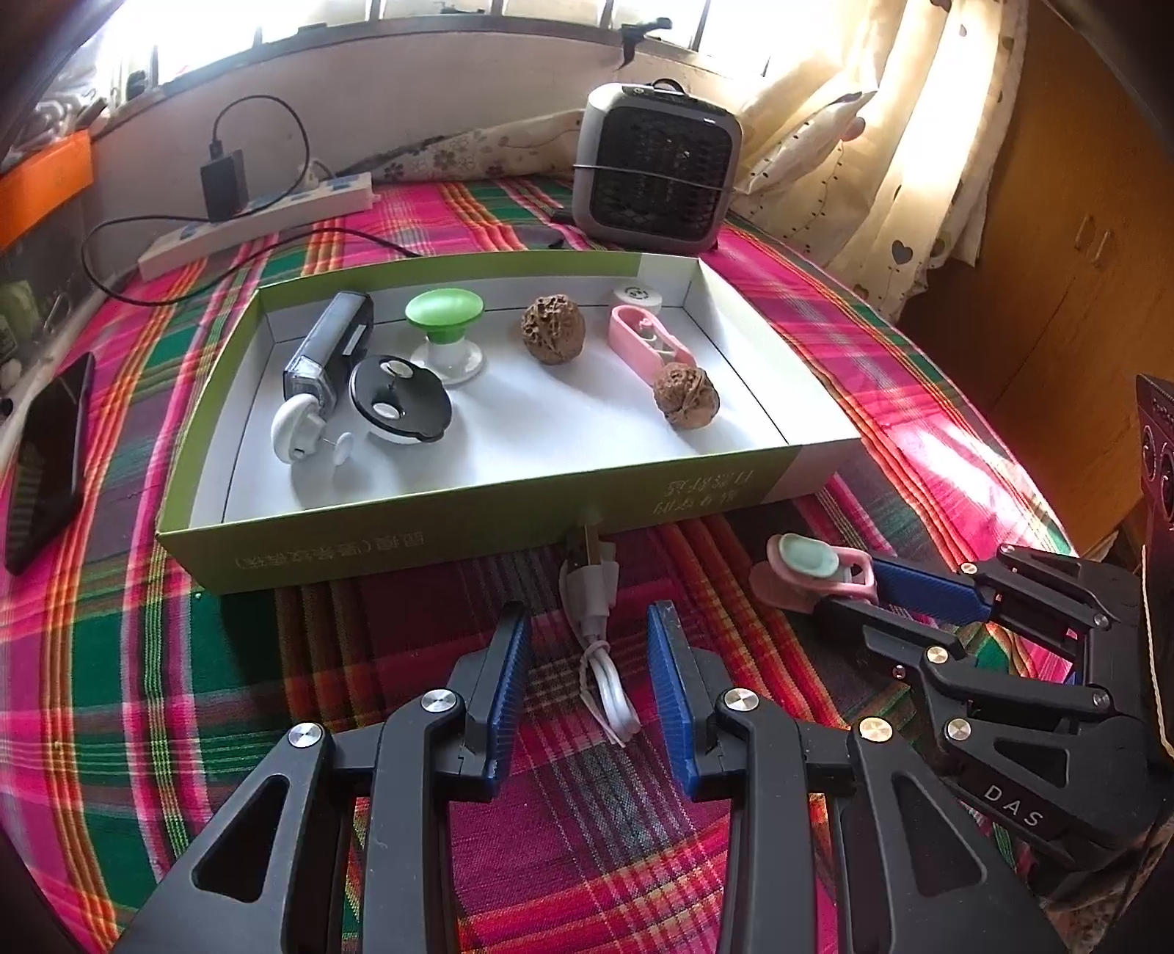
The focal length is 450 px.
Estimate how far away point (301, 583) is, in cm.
11.8
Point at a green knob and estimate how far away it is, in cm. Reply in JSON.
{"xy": [442, 312], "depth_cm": 16.3}
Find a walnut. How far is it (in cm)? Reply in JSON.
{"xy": [552, 323], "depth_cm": 18.2}
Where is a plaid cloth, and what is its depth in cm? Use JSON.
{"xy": [593, 820], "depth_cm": 9.7}
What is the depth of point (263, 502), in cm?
13.2
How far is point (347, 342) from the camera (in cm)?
15.9
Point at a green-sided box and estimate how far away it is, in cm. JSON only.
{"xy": [540, 452], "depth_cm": 16.6}
